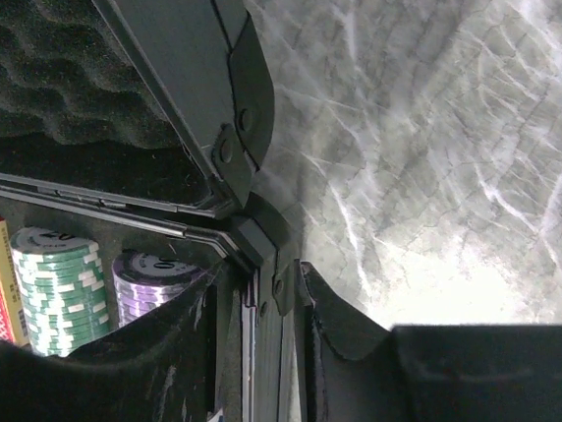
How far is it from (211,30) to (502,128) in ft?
0.347

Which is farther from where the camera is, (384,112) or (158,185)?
(384,112)

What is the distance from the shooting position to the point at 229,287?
14.3 centimetres

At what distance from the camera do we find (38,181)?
0.154m

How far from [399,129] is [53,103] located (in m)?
0.121

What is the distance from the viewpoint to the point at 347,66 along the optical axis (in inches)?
6.22

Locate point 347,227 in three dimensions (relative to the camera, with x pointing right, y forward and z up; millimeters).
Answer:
(28, 181, -7)

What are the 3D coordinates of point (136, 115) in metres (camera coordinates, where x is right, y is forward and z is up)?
(-0.045, 0.133, 0.030)

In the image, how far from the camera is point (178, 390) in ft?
0.240

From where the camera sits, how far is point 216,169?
0.355 ft

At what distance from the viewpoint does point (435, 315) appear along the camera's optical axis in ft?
0.593

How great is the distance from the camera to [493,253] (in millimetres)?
163

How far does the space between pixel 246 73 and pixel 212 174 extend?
0.093 feet

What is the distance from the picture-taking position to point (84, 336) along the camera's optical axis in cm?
17.4

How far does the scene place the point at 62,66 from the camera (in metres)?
0.127

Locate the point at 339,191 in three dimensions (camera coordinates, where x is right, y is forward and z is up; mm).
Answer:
(24, 176, 8)

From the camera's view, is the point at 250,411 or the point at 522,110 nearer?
the point at 522,110

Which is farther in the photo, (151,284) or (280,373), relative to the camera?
(280,373)

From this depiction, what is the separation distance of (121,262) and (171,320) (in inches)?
2.79

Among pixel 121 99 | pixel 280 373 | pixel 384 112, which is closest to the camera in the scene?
pixel 121 99

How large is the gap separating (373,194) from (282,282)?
0.051 metres

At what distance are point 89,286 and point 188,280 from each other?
51mm

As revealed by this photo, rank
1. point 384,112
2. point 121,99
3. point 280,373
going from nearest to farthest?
point 121,99, point 384,112, point 280,373
